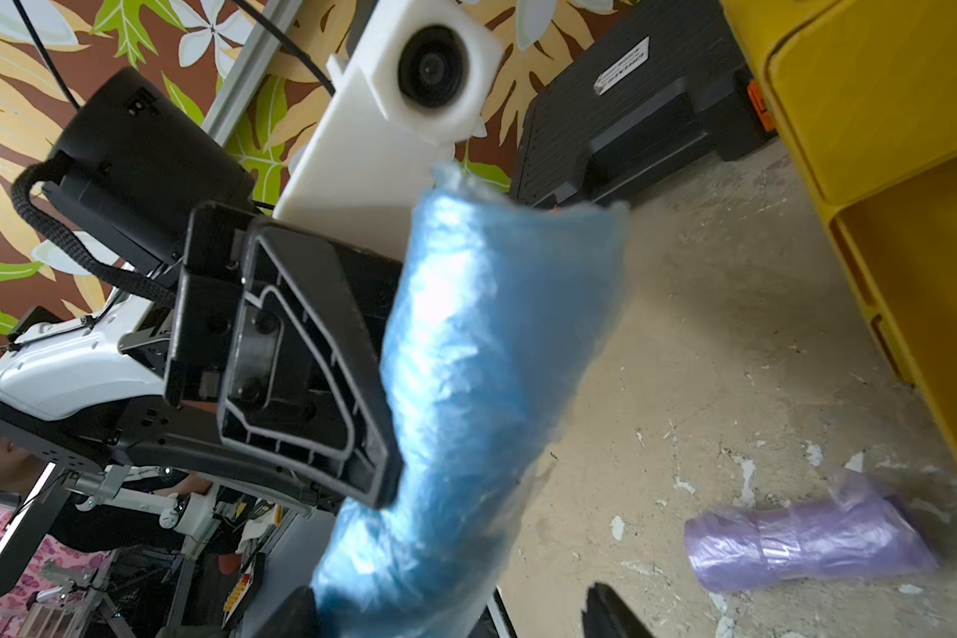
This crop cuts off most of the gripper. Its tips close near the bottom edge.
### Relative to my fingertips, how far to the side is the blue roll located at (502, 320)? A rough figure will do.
right by 8 millimetres

